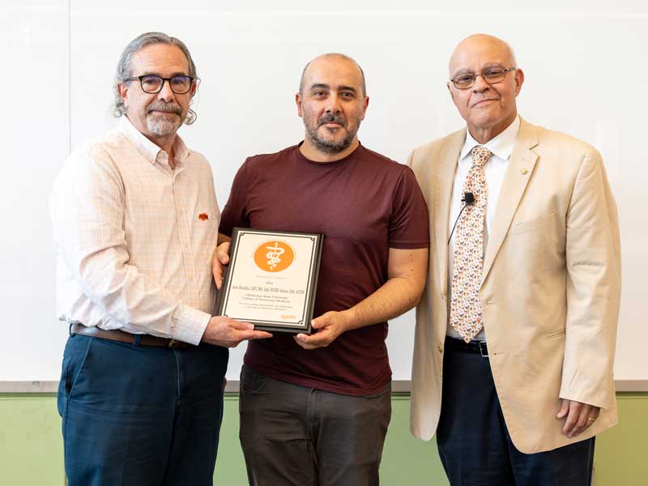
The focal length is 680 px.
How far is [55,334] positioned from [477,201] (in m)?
1.94

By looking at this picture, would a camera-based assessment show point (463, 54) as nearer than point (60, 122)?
Yes

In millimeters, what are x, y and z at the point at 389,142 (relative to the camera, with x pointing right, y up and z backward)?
(287, 443, -2975)

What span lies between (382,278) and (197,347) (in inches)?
26.5

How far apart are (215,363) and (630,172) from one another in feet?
6.48

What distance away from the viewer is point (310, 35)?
293cm

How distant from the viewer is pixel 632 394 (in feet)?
9.89

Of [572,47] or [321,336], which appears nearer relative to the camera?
[321,336]

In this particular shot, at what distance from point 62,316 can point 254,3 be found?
5.20ft

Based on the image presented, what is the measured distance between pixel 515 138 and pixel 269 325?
39.5 inches

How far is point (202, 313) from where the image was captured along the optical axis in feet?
6.72

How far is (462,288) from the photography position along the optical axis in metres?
2.20

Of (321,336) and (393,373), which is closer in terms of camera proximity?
(321,336)

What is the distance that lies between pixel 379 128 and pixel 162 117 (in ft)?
3.75

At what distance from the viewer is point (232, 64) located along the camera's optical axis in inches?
116

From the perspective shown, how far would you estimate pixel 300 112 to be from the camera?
2404 mm

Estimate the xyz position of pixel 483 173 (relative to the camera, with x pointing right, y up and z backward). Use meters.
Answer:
(0.53, 0.23, -2.22)

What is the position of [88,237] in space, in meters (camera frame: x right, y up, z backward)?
(-0.67, 0.02, -1.94)

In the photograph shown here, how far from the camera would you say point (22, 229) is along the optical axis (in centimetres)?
295

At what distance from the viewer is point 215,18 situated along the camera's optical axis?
2918 mm

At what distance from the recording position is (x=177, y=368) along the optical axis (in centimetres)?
207
